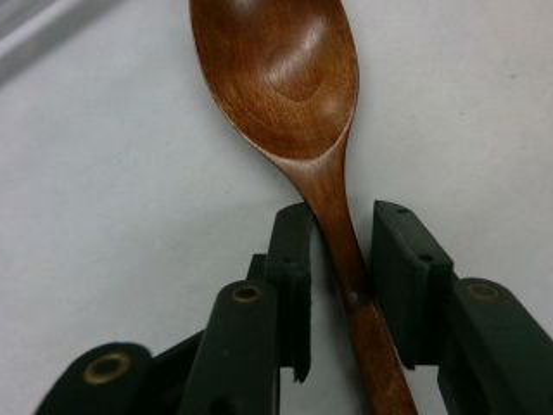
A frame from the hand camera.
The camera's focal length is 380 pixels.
Along the camera's viewing axis, the point at (311,19) is 9.1 centimetres out.
In camera coordinates, the point at (522,111) has a depth of 10.5 centimetres.
The point at (272,42) is at a depth of 10.3 centimetres.
The point at (470,21) sits 10.6 centimetres from the camera.
The z-distance from the camera to the point at (187,210) is 11.3 centimetres.
The point at (38,125) has a depth from the camera of 11.6 centimetres.
